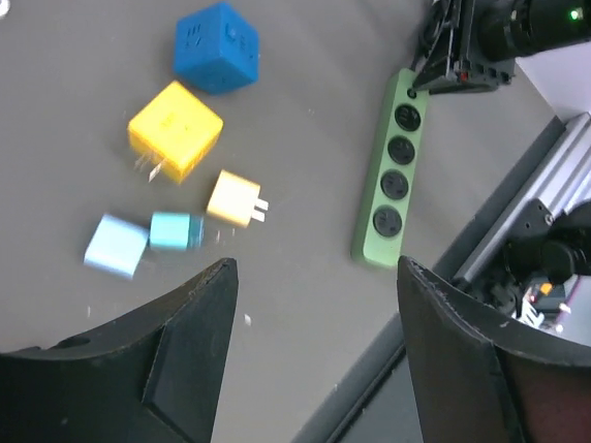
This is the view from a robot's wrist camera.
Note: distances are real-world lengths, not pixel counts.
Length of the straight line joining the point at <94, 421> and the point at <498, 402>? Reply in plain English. Going straight from the point at <94, 421> to the point at <498, 402> covers 0.062 m.
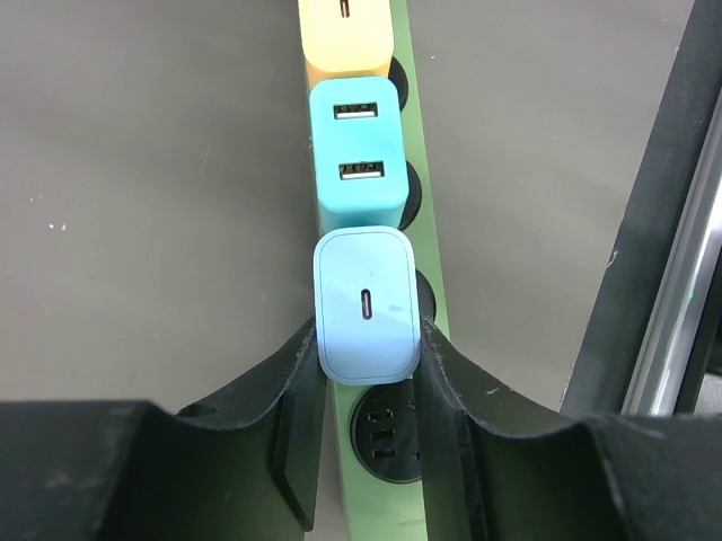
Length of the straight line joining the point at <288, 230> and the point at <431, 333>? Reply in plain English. Going straight from the point at <288, 230> to the point at <431, 333> covers 0.100 m.
